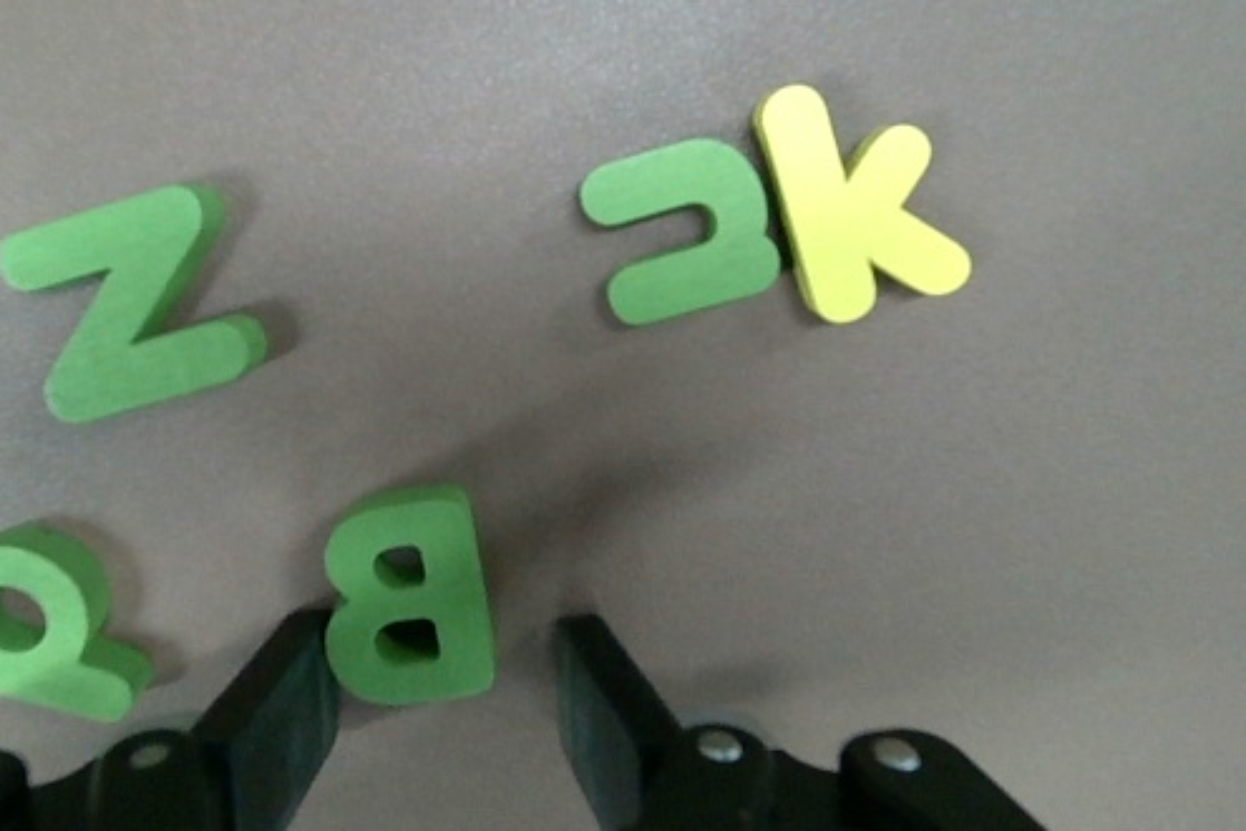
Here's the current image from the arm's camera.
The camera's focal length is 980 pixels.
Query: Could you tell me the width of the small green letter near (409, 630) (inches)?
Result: 0.9 inches
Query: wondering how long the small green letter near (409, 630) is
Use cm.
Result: 3.2 centimetres
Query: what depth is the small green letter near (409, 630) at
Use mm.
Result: 150 millimetres
